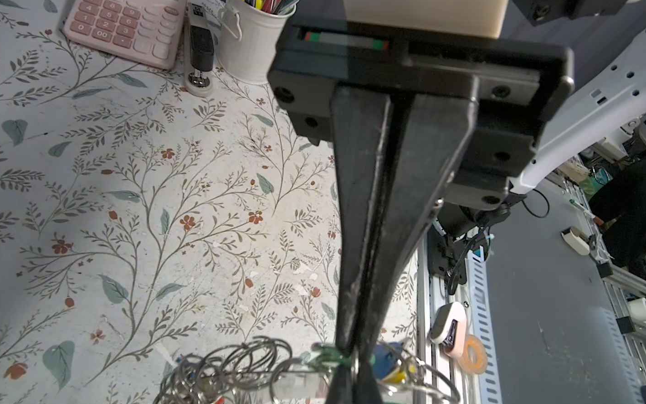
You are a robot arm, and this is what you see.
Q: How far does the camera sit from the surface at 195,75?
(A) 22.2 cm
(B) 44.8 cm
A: (B) 44.8 cm
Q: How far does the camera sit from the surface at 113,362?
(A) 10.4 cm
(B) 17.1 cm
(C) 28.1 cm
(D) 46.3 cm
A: (C) 28.1 cm
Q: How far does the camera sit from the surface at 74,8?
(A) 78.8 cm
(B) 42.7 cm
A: (B) 42.7 cm
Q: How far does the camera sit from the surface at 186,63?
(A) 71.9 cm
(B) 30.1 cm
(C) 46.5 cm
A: (C) 46.5 cm
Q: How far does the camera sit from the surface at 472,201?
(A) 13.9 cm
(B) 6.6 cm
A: (A) 13.9 cm
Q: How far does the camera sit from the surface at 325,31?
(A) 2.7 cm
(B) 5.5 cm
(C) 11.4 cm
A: (C) 11.4 cm
